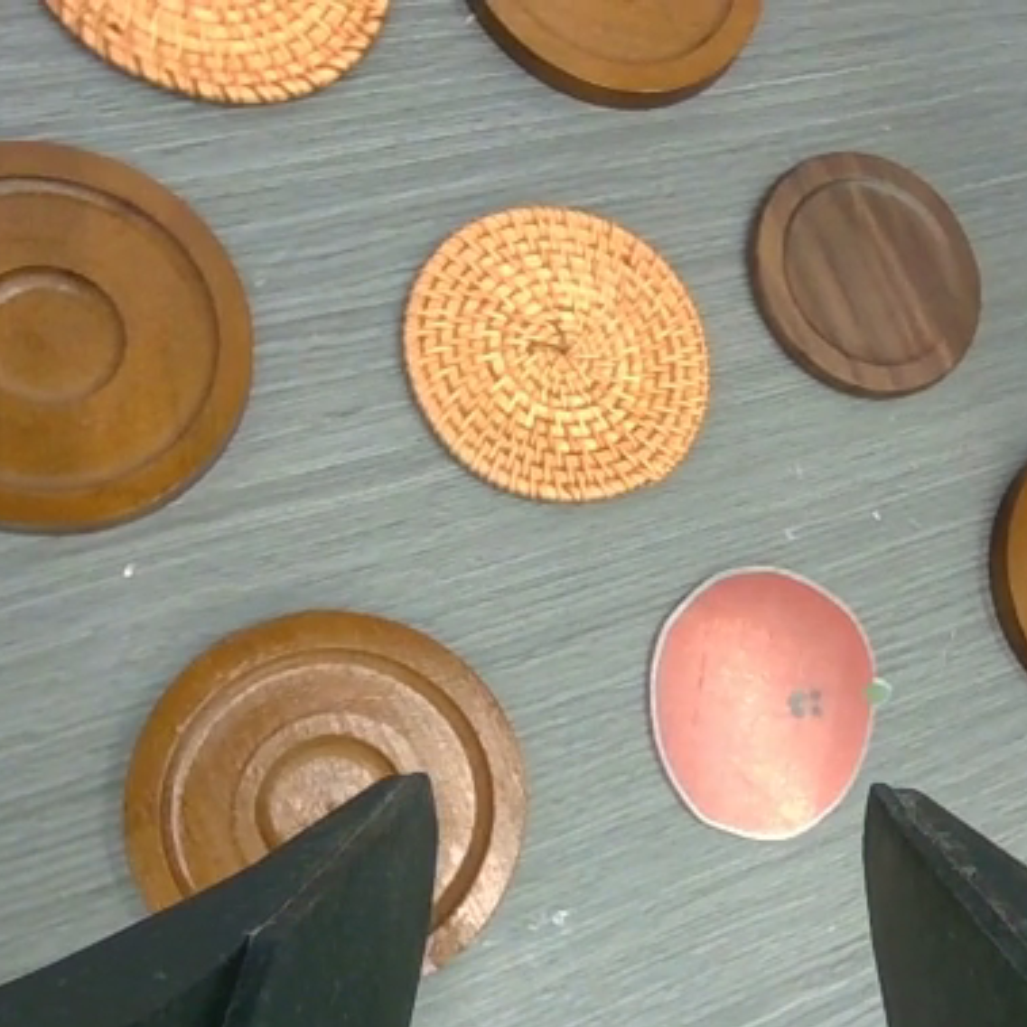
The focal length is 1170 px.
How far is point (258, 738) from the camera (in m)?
0.323
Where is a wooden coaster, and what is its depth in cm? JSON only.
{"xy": [31, 312], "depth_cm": 32.0}
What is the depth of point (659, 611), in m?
0.376
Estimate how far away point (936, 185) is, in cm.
43.3
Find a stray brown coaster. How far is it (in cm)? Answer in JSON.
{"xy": [326, 703], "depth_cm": 33.0}
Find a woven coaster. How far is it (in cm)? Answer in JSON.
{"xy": [239, 52], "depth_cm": 34.9}
